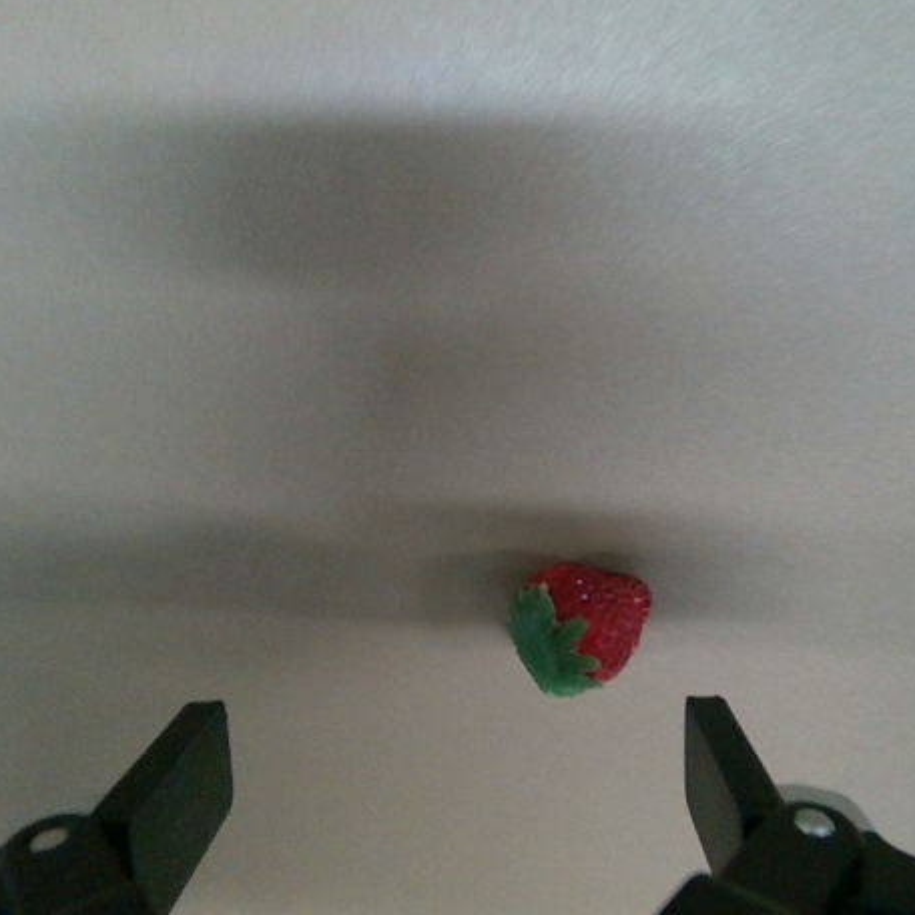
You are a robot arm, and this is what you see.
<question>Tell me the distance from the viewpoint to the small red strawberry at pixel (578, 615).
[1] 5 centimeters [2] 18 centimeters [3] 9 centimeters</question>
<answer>[2]</answer>
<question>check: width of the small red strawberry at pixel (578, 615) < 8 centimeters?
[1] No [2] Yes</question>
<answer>[2]</answer>
